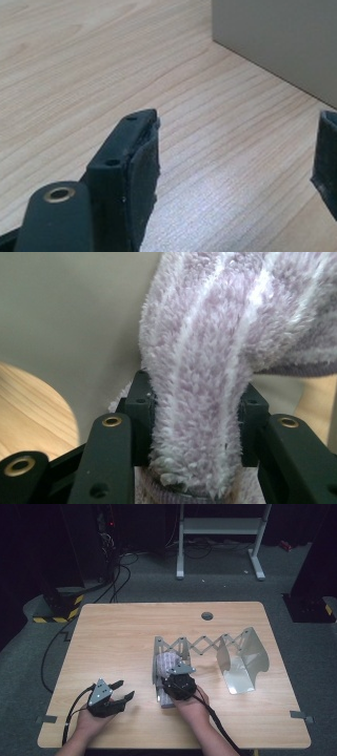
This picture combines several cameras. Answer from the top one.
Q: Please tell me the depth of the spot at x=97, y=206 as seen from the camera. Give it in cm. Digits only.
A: 7.4
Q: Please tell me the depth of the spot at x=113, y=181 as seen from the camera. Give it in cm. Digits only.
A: 7.2
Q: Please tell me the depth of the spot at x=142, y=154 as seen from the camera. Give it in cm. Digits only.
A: 8.4
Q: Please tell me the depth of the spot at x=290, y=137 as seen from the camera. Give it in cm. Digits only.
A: 16.4
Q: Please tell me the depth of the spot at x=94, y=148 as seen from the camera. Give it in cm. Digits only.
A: 17.2
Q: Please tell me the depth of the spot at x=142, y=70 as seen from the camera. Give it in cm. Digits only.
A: 21.6
